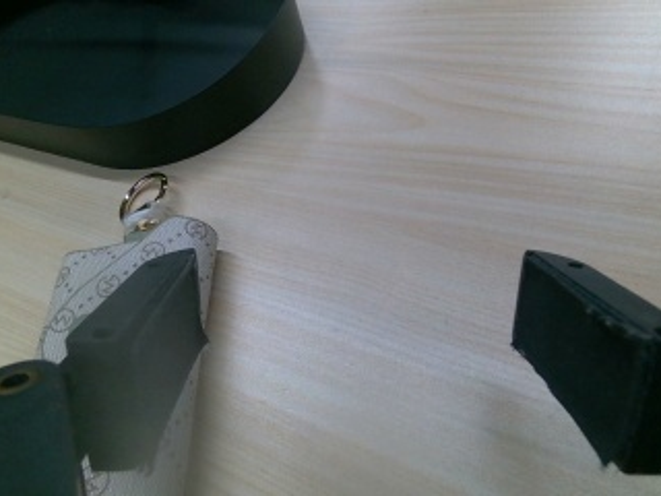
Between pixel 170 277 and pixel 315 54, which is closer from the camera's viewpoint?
pixel 170 277

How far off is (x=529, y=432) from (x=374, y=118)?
0.457 ft

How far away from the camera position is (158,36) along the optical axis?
0.282 metres

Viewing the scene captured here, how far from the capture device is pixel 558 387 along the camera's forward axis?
8.5 cm

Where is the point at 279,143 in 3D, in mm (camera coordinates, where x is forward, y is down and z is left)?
(209, -49, 24)

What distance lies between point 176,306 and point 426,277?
9.7cm

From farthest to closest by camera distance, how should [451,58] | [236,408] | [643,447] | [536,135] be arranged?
[451,58]
[536,135]
[236,408]
[643,447]

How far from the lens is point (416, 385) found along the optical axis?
14.1cm

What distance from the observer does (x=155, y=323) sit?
75mm

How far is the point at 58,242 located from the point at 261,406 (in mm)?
134

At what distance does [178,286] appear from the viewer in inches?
3.37

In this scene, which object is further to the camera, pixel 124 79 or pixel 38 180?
pixel 124 79

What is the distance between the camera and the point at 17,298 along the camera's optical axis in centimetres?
19.6

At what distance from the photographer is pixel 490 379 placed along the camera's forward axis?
13.7cm

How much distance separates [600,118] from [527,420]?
0.397ft

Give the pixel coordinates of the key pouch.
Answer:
(153, 253)

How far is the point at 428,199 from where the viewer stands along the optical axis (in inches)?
6.90

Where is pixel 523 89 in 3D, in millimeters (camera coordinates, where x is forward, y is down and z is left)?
(194, -68, -82)
